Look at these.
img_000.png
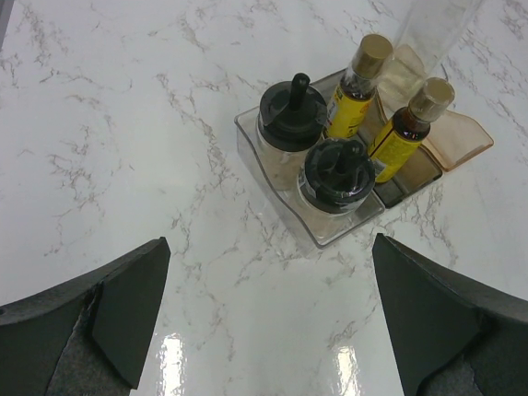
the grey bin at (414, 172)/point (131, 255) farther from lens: The grey bin at (414, 172)
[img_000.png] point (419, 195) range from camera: 428 millimetres
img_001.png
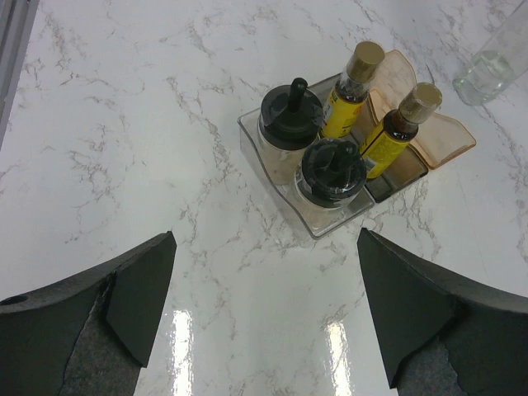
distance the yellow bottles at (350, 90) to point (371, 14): 303 millimetres
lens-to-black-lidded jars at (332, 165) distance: 290 millimetres
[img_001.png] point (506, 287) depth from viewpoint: 391 millimetres
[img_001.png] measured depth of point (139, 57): 450 millimetres
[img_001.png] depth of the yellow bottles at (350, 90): 322 millimetres
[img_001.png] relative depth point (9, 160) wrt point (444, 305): 304 millimetres
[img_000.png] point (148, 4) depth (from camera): 501 millimetres
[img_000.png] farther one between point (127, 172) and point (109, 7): Point (109, 7)
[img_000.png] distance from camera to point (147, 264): 127 millimetres
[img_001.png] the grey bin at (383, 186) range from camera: 421 millimetres
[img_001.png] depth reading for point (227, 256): 368 millimetres
